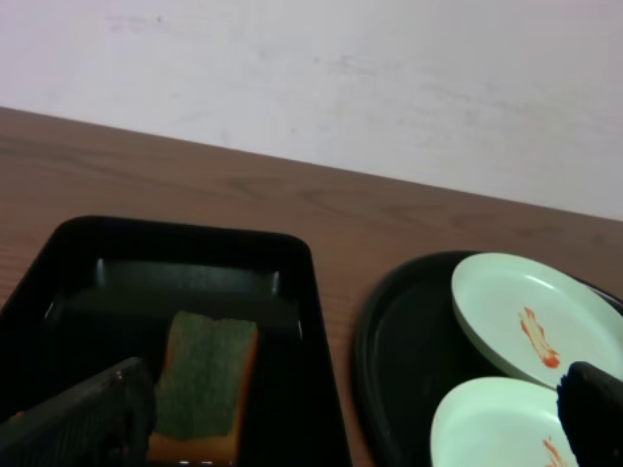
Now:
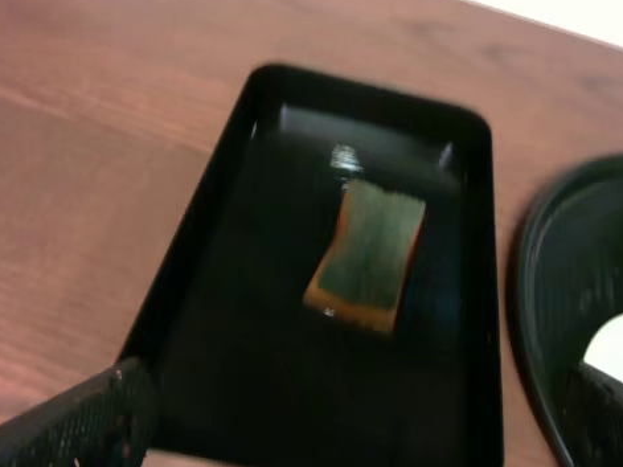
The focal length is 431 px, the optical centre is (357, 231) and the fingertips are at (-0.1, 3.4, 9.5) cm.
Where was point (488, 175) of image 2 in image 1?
[313, 288]
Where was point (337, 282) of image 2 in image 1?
[167, 419]
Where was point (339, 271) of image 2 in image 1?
[167, 407]
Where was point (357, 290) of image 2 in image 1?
[189, 422]
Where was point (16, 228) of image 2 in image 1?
out of view
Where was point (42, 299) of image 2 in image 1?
out of view
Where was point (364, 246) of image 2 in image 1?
[193, 373]
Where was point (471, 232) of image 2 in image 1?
[308, 344]
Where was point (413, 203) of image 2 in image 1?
[243, 324]
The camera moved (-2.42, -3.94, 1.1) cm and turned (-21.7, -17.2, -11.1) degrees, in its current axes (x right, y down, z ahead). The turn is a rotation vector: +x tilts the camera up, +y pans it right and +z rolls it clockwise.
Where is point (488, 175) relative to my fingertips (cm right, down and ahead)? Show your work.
In image 1: (313, 288)
Lens distortion: small
Corrected for the turn = (313, 288) rotated by (21.7, 17.2, 11.1) degrees = (451, 125)
Parallax in y = 125 - 175 = -50 px
Pixels from centre = 125 - 231 = -106 px
Depth = (focal length × move down - pixels from centre × move ahead) / parallax = (431 × (-3.94) - (-106) × 1.1) / (-50) = (-1698.14 - (-116.6)) / (-50) = -1581.54 / (-50) = 31.6 cm
Right of the camera = (x - centre x) × depth / focal length = (488 - 357) × 31.6 / 431 = 9.6 cm
Down from the camera = (y - centre y) × depth / focal length = (175 - 231) × 31.6 / 431 = -4.1 cm
Offset = (right, down, depth) - fingertips = (9.6, -4.1, 31.6) - (-0.1, 3.4, 9.5) = (9.7, -7.5, 22.1) cm
Between the fingers? no
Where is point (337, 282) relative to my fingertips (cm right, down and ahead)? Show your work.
In image 1: (167, 419)
Lens distortion: small
Corrected for the turn = (167, 419) rotated by (21.7, 17.2, 11.1) degrees = (303, 216)
Parallax in y = 216 - 282 = -66 px
Pixels from centre = 216 - 231 = -15 px
Depth = (focal length × move down - pixels from centre × move ahead) / parallax = (431 × (-3.94) - (-15) × 1.1) / (-66) = (-1698.14 - (-16.5)) / (-66) = -1681.64 / (-66) = 25.5 cm
Right of the camera = (x - centre x) × depth / focal length = (337 - 357) × 25.5 / 431 = -1.2 cm
Down from the camera = (y - centre y) × depth / focal length = (282 - 231) × 25.5 / 431 = 3.0 cm
Offset = (right, down, depth) - fingertips = (-1.2, 3.0, 25.5) - (-0.1, 3.4, 9.5) = (-1.1, -0.4, 16.0) cm
Between the fingers? no
